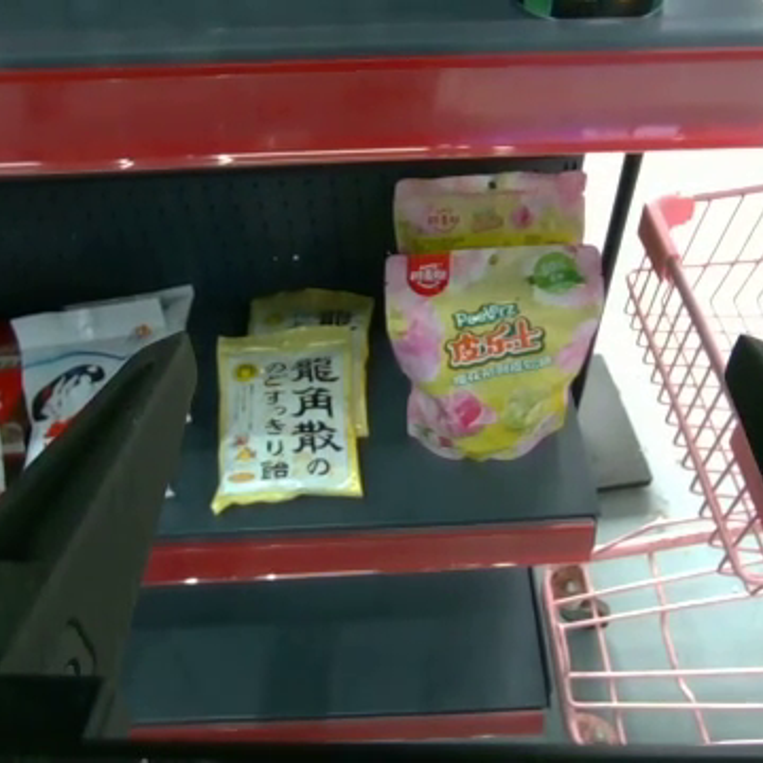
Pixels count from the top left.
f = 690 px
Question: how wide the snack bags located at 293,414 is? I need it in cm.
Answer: Approximately 12.2cm.

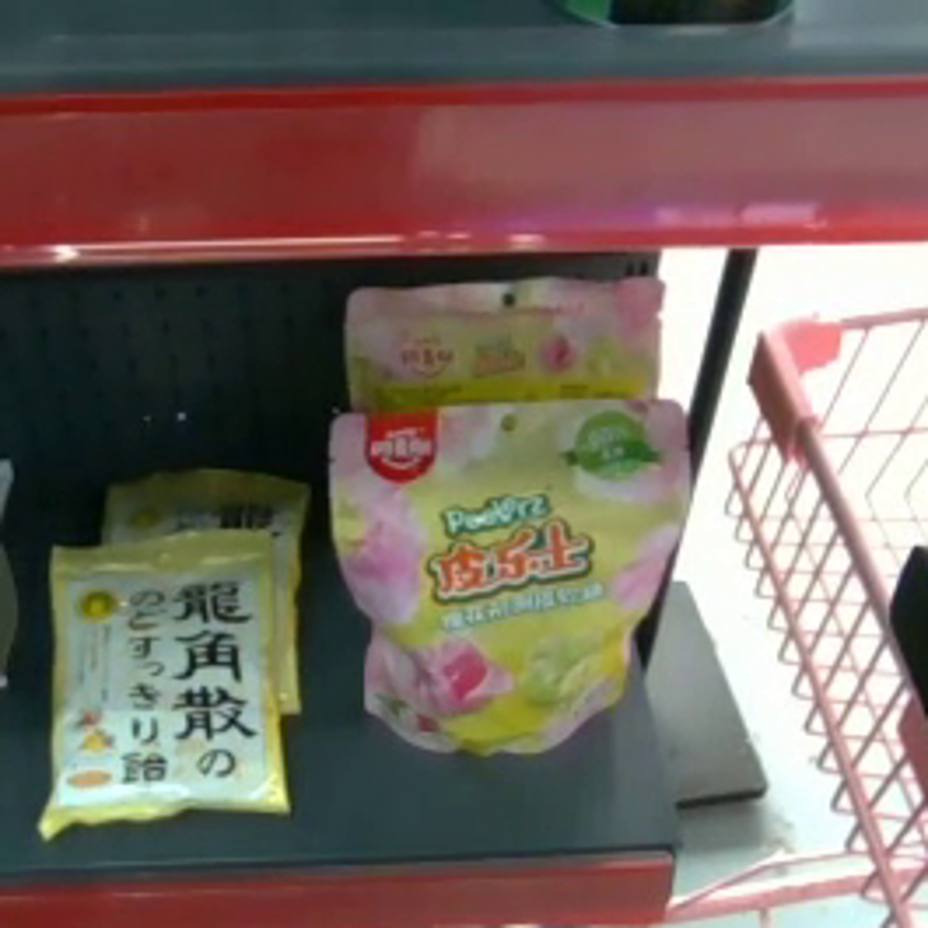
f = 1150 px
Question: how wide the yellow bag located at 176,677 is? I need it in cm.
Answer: Approximately 12.1cm.

